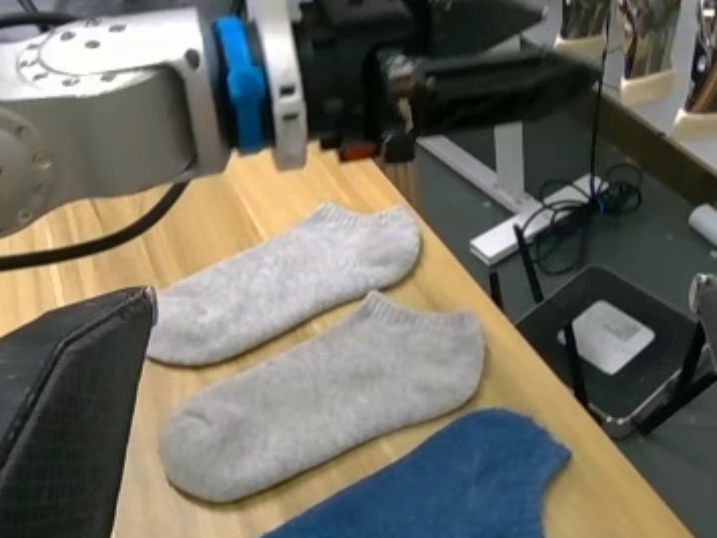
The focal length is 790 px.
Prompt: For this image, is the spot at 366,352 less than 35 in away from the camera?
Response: yes

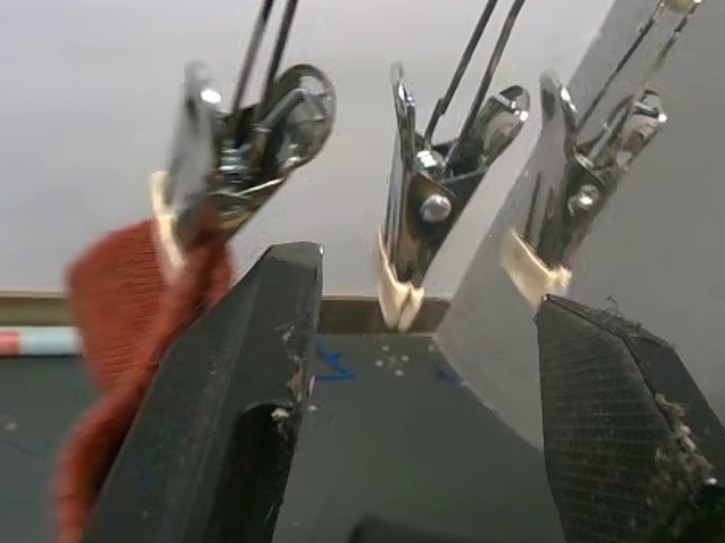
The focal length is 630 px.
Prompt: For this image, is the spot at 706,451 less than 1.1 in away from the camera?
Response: no

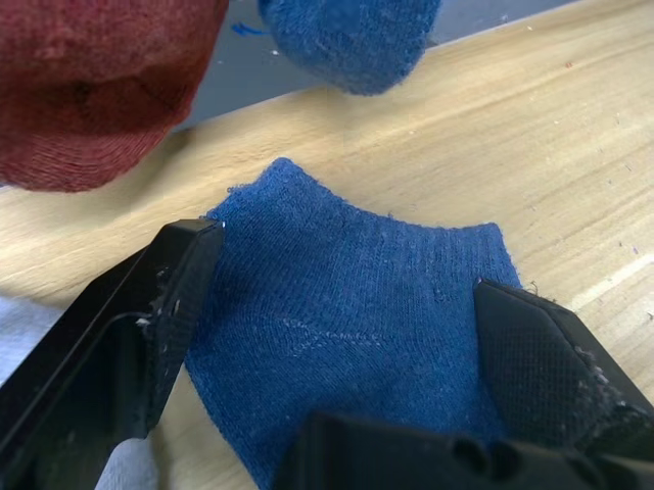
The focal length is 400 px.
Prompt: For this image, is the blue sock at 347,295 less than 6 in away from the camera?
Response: yes

